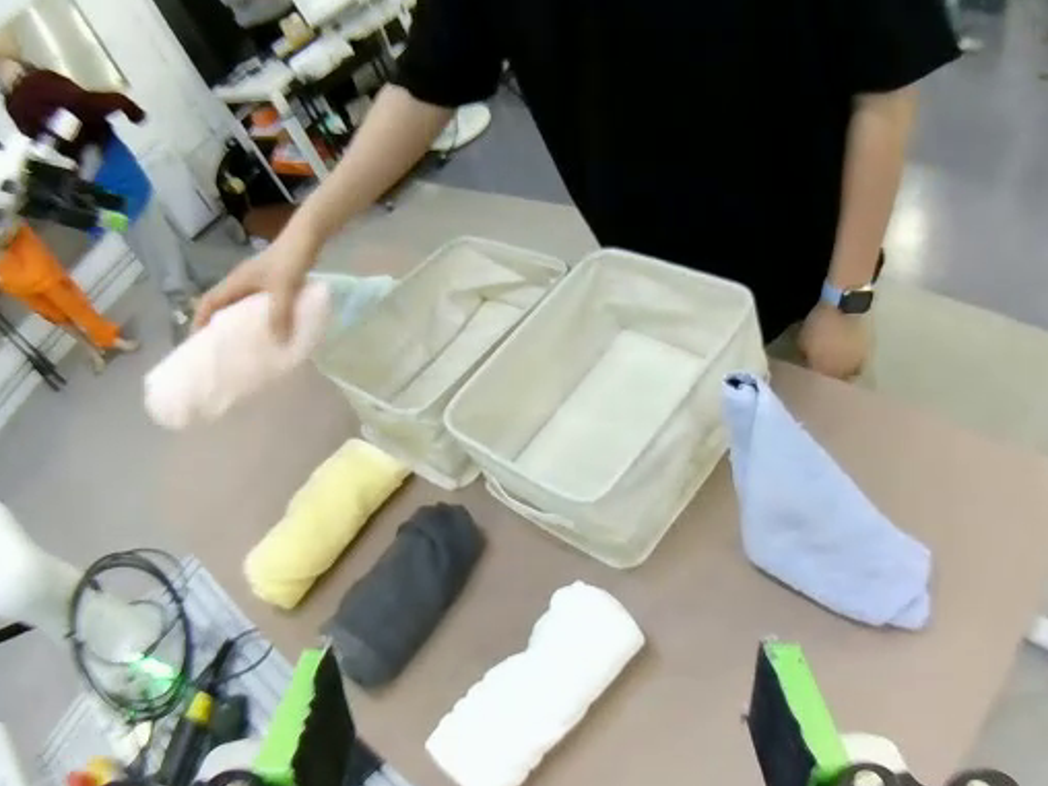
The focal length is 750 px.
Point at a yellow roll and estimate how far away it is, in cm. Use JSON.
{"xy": [357, 477], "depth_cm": 84.9}
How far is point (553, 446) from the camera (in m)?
0.851
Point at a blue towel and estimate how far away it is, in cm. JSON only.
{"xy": [811, 529], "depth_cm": 59.6}
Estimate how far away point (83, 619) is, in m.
0.886
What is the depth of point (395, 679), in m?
0.744
